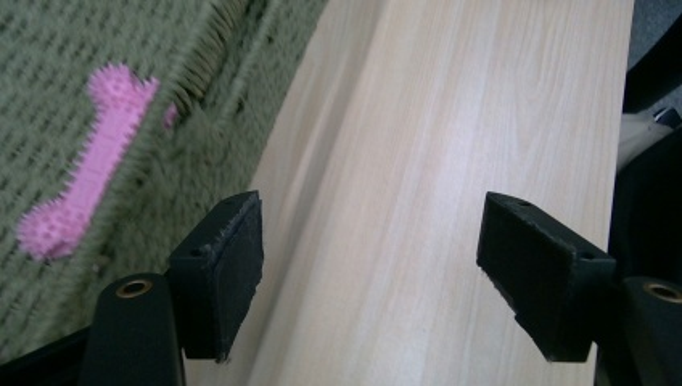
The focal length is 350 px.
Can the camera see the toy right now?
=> yes
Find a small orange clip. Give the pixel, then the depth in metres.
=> no small orange clip visible
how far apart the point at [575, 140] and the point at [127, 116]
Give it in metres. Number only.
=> 0.296
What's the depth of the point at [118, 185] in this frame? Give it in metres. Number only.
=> 0.103
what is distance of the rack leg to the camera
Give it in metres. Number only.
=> can't see any rack leg
